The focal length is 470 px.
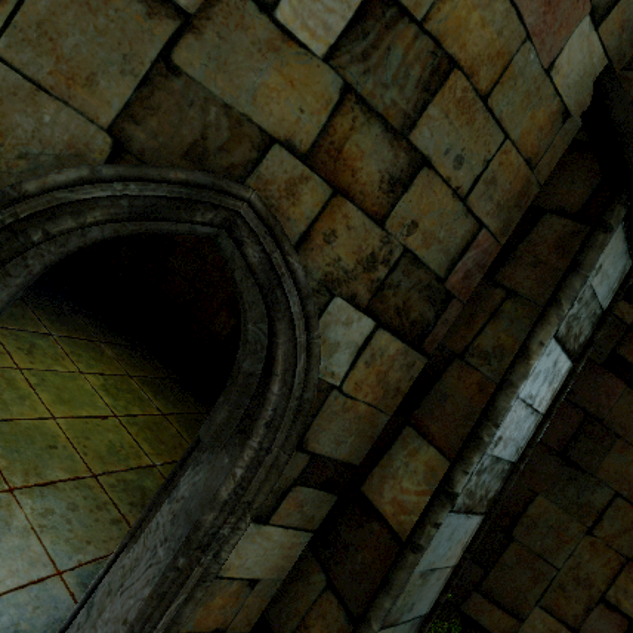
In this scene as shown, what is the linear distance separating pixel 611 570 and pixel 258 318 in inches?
170

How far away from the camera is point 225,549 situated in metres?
2.66

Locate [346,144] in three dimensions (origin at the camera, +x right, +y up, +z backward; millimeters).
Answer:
(146, 841, -2277)

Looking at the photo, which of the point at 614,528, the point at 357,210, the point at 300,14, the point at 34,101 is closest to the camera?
the point at 34,101

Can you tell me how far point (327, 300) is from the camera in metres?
2.51

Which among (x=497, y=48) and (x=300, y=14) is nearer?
(x=300, y=14)

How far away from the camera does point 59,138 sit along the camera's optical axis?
1.92 meters

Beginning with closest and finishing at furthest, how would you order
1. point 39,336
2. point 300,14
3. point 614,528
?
point 300,14
point 614,528
point 39,336

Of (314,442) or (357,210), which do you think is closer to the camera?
(357,210)

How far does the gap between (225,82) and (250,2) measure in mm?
347

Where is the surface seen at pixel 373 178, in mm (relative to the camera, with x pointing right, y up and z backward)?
(288, 706, -2388)

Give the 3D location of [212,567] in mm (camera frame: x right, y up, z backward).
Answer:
(-582, -1389, -2666)

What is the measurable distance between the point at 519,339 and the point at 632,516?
2999 mm

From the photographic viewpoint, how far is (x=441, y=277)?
2.88 meters

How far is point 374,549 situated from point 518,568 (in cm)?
242

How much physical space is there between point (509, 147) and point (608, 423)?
3.05 metres

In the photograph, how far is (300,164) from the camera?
222 centimetres

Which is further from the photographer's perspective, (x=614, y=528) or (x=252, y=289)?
(x=614, y=528)

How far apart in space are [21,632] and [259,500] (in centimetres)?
303

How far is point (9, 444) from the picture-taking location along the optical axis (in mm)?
5668

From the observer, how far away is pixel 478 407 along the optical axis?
2.79 metres

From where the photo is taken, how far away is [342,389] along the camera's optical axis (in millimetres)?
2804

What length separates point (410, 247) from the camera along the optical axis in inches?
105
